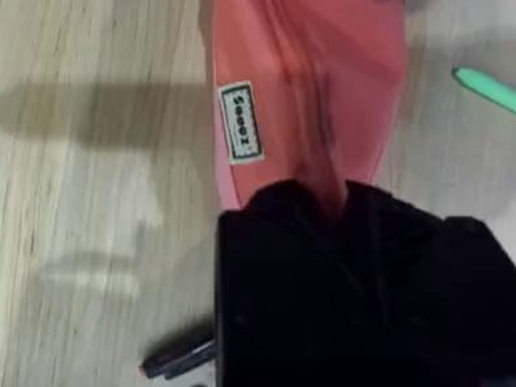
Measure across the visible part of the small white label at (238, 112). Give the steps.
Physical size: about 3.3 cm
Edge pixels: (233, 83), (247, 160)
Size in the image = sqrt((247 - 233)^2 + (160 - 83)^2) = 78 px
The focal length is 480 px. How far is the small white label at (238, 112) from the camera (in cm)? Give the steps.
Distance from the camera = focal length * physical size / size in the image = 480 * 3.3 / 78 = 20.3 cm
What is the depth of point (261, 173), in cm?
19.2
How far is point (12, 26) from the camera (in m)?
0.245
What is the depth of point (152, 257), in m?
0.252
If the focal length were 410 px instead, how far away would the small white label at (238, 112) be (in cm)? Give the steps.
Distance from the camera = focal length * physical size / size in the image = 410 * 3.3 / 78 = 17.3 cm
